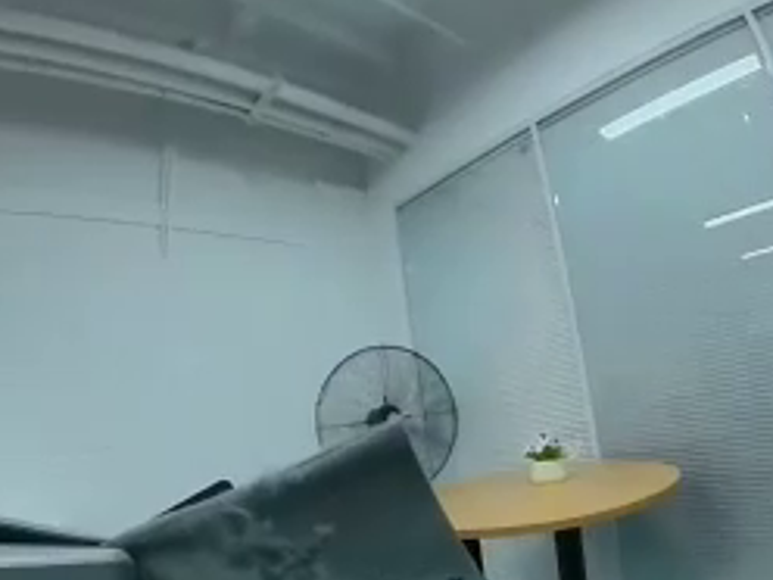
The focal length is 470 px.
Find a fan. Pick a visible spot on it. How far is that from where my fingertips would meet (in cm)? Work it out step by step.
Where the fingertips would meet: pixel (426, 568), depth ≈ 10.7 cm
Fan: pixel (372, 388), depth ≈ 240.9 cm
Ahead = object depth − fingertip depth = 240.9 − 10.7 = 230.2 cm
Right of the fingertips ≈ -42.7 cm
Down from the fingertips ≈ 15.8 cm
Total distance = √(ahead² + right² + down²) = √(230.2² + (-42.7)² + 15.8²) = 234.7 cm
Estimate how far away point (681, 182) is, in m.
1.75
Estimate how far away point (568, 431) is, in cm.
211.0
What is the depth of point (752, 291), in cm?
156.6
